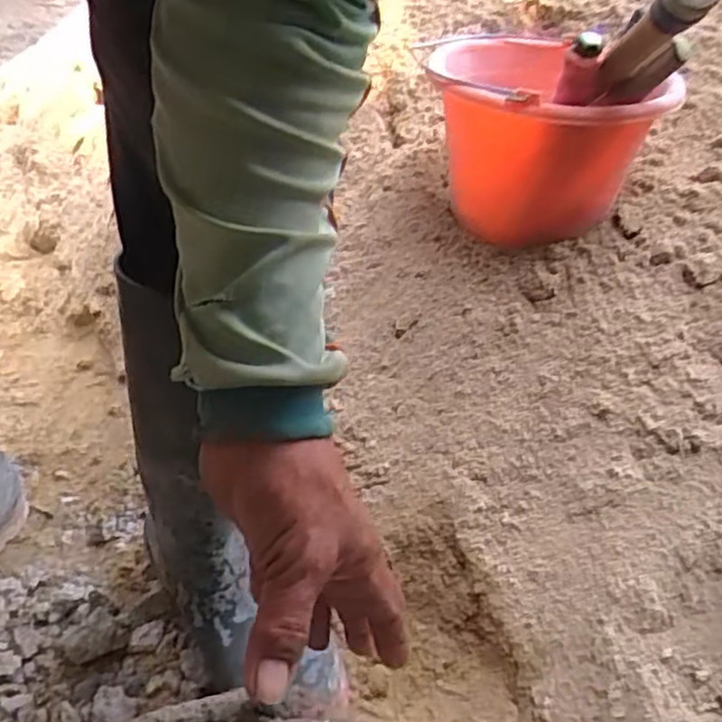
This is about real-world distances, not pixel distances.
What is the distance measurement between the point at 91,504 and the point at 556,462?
0.525 m

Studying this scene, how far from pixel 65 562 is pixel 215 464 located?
0.530m

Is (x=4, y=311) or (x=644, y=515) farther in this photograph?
(x=4, y=311)

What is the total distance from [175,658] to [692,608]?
0.458m

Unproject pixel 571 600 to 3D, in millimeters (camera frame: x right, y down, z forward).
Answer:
(167, 190, 564)

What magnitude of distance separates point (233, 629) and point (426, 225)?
0.452 m

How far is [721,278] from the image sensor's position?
67.0 centimetres

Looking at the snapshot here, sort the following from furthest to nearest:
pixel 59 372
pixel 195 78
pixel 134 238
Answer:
pixel 59 372, pixel 134 238, pixel 195 78

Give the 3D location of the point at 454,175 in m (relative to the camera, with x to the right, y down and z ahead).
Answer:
(0.097, -0.193, 0.739)

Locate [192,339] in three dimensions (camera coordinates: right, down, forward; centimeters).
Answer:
(-8.0, -1.0, 33.8)

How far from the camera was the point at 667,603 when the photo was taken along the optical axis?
0.560 m

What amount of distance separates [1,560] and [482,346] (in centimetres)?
57.5

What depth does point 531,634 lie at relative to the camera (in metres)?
0.562

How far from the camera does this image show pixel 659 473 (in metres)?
0.591

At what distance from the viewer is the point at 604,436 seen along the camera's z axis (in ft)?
1.999

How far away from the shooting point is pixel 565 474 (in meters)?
0.609

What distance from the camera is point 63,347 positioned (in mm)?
1052

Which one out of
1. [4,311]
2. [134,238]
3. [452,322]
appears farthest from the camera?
[4,311]

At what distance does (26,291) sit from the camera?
3.800 feet

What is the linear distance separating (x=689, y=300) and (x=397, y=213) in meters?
0.319

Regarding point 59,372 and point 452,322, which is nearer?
point 452,322

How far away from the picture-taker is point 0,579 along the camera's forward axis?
76.8cm

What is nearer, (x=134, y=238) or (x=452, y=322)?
(x=134, y=238)
